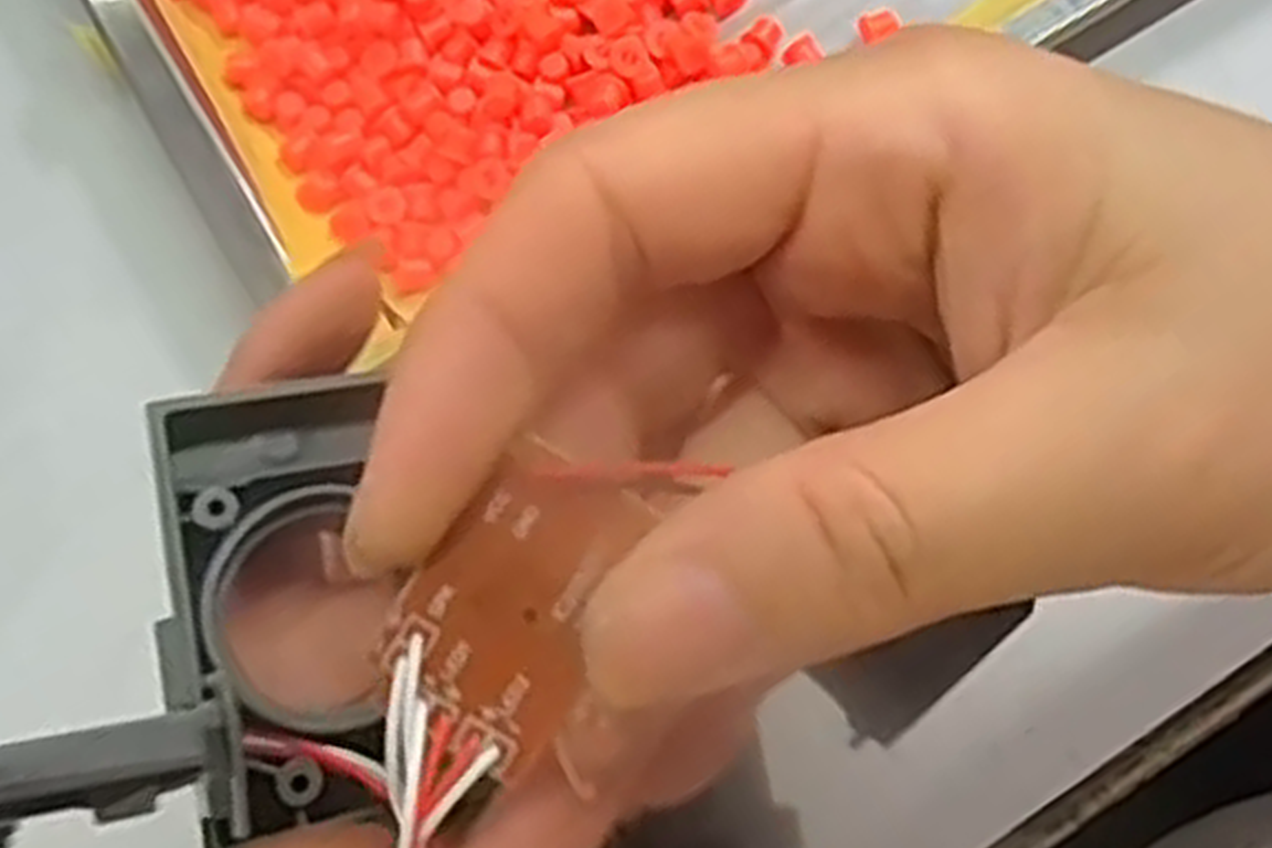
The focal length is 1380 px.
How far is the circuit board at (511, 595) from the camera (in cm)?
13.0
